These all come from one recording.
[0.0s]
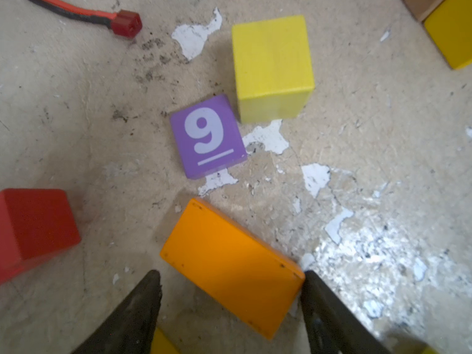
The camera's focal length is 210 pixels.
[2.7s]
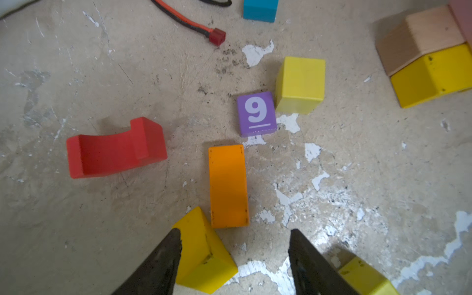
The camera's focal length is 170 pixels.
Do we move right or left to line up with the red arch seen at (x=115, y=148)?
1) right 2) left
2

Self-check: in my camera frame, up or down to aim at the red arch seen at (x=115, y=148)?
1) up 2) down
1

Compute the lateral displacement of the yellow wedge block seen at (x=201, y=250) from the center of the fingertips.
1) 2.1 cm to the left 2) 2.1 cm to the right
1

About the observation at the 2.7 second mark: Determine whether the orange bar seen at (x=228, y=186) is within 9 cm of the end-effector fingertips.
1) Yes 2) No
1

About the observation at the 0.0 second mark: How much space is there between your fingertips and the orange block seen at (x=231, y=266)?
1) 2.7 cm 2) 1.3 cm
2

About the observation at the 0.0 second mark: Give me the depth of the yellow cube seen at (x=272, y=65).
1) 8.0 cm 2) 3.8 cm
1

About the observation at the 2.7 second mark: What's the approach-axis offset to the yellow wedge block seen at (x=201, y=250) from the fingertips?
0.9 cm

